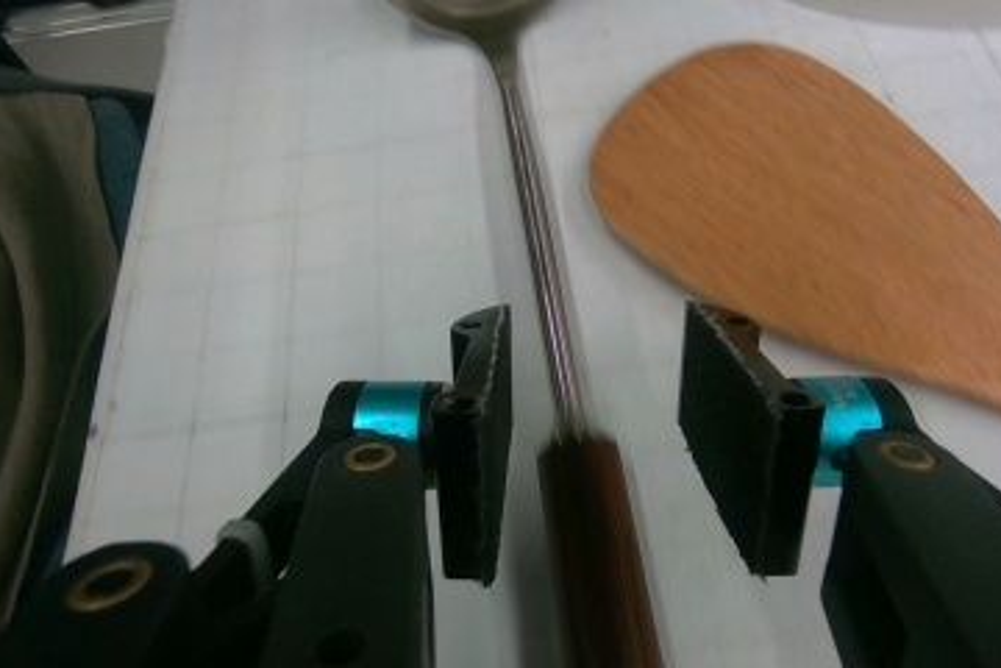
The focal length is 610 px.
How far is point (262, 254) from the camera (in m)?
0.165
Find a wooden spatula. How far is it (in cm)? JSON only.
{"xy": [771, 187], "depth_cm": 14.7}
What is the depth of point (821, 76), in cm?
15.8
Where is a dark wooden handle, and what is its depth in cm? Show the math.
Location: (607, 619)
Opposite edges: (553, 564), (638, 549)
Span in pixels = sqrt((638 - 553)^2 + (564 - 549)^2) = 86 px
Physical span: about 1.8 cm
Depth = focal length * physical span / span in pixels = 610 * 1.8 / 86 = 12.8 cm
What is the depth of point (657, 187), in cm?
15.0
